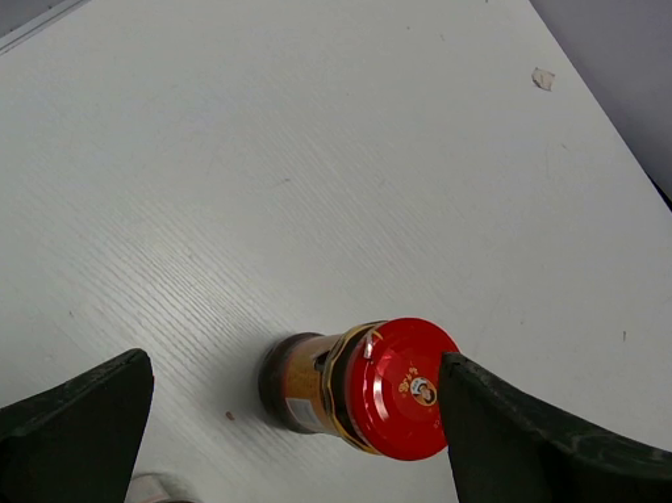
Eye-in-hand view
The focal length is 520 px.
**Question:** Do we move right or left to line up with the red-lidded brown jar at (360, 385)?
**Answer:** right

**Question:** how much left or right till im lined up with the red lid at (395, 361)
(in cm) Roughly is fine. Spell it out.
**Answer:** four centimetres to the right

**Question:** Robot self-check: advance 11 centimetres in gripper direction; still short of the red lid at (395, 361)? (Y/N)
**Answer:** N

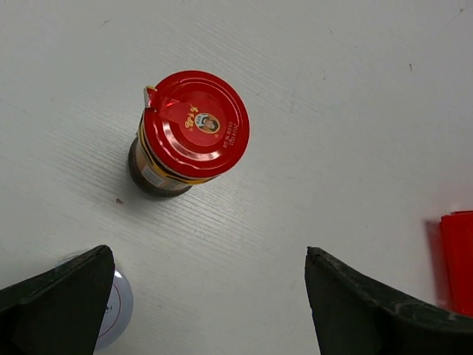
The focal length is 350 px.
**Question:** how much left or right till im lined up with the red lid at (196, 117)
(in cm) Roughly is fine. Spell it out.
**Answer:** one centimetre to the left

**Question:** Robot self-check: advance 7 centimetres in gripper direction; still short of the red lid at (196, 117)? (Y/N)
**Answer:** Y

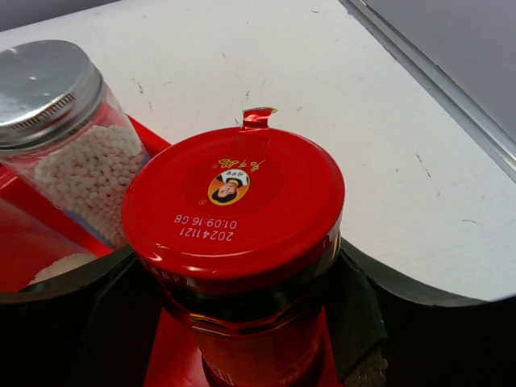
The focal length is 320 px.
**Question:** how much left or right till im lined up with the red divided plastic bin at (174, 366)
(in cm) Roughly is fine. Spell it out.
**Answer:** five centimetres to the left

